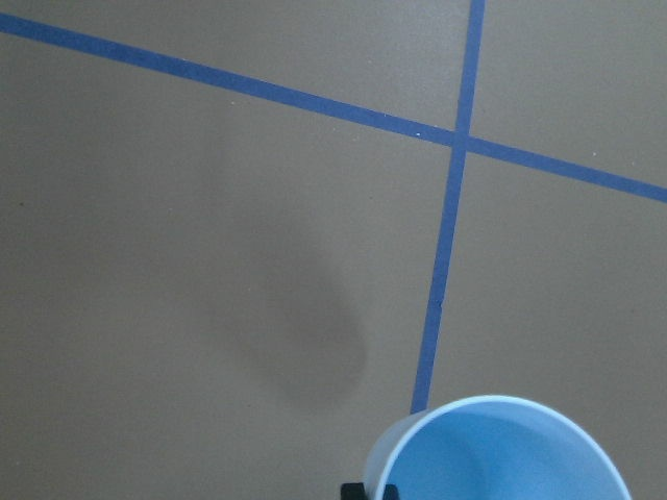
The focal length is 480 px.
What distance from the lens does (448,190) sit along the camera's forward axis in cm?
30.3

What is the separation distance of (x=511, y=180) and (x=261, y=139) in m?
0.161

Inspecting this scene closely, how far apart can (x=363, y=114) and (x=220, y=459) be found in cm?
21.5

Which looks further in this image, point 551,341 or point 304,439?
point 551,341

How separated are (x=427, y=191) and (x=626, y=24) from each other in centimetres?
19.7

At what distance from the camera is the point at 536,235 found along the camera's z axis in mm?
315

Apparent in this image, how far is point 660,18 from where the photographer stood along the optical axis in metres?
0.347

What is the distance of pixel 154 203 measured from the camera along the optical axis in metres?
0.263

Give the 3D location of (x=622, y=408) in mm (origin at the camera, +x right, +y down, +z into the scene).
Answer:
(195, 106, 324)

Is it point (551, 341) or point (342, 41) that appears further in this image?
point (551, 341)

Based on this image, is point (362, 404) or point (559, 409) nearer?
point (362, 404)

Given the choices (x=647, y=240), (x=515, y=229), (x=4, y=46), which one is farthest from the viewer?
(x=647, y=240)

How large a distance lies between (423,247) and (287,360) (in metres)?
0.107

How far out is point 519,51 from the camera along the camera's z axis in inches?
12.57

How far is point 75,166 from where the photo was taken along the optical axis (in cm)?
25.5

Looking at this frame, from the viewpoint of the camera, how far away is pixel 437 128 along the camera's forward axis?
303mm

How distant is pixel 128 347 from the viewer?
0.257 meters

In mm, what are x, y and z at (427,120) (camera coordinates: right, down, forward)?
(59, -82, 302)

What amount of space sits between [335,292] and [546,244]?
0.477 feet

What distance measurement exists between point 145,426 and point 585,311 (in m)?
0.280

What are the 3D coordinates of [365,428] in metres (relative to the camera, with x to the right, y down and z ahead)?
(0.019, 0.104, 0.284)

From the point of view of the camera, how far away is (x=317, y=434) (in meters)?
0.277

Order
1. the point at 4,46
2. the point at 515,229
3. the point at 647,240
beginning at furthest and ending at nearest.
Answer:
the point at 647,240, the point at 515,229, the point at 4,46
